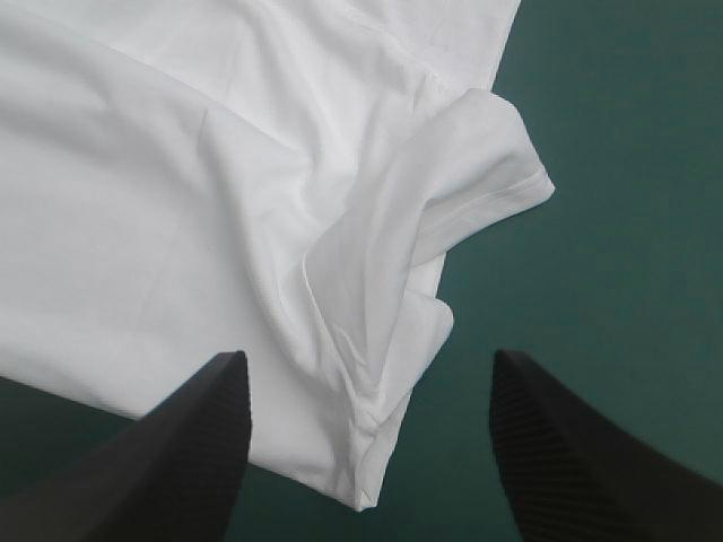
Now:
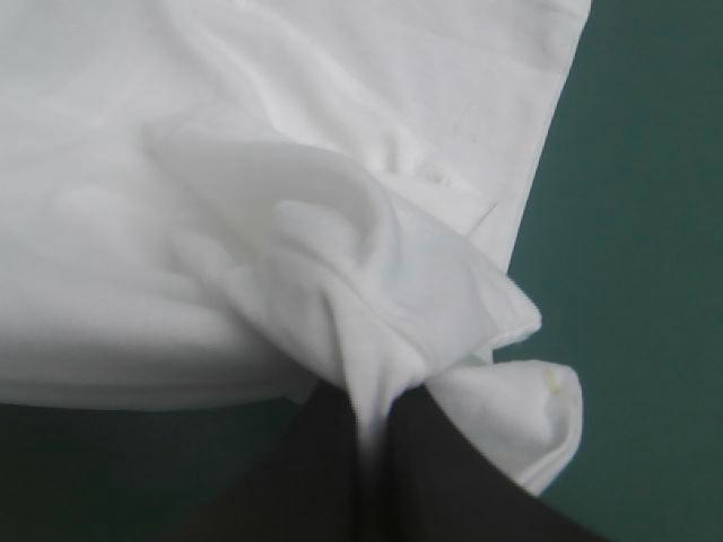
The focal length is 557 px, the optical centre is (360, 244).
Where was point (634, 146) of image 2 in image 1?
[578, 82]
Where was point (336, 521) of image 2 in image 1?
on the gripper
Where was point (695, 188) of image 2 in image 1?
[633, 114]
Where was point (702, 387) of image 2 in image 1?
[641, 281]
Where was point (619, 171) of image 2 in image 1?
[565, 104]
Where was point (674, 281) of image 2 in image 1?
[615, 193]
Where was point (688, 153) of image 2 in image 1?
[627, 85]
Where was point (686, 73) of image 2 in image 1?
[625, 18]
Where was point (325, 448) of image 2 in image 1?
on the gripper
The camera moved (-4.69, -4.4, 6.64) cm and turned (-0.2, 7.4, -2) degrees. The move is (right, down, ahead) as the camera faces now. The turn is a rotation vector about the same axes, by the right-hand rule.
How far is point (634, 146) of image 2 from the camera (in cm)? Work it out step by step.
Same point in image 1: (578, 82)
Lens distortion: small
With the camera's turn undone = (578, 82) rotated by (0.2, -7.4, 2) degrees = (504, 93)
Shift in x = 504 - 634 = -130 px
Pixels from centre = 504 - 360 = 144 px
Depth = (focal length · move right - pixels from centre · move ahead) / shift = (557 · (-4.69) - 144 · 6.64) / (-130) = (-2612.33 - 956.16) / (-130) = -3568.49 / (-130) = 27.4 cm
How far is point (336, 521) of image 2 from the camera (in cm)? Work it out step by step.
Same point in image 1: it moves with the camera, so can't triangulate
Depth ≈ 6.3 cm
